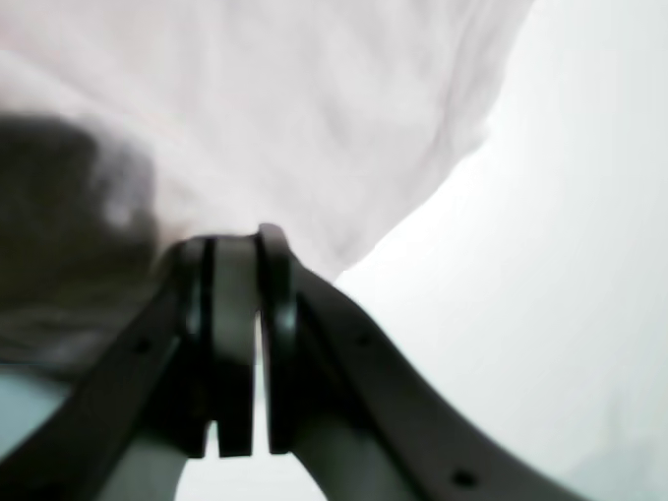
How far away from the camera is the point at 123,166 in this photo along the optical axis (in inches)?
6.79

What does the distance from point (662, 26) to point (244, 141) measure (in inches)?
12.43

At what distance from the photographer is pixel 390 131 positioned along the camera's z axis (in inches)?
9.74

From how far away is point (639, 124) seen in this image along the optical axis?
1.271 ft

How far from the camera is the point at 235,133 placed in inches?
7.83

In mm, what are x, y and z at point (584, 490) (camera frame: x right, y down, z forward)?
(187, 183, 432)

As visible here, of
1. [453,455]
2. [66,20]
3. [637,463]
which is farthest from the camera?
[637,463]

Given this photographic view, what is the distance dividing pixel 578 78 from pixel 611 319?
0.175 m

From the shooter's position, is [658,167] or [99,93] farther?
[658,167]

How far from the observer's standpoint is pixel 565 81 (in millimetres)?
325

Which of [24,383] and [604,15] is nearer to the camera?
[24,383]

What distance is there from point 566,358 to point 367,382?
0.343 m

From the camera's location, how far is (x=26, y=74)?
0.150 metres

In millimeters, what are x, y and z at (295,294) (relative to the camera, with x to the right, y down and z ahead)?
(-7, 8, 95)

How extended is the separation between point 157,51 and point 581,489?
426 mm

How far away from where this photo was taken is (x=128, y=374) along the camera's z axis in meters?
0.072

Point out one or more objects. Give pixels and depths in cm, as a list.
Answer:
- fabric (259, 52): 20.0 cm

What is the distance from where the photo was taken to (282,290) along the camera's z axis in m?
0.093
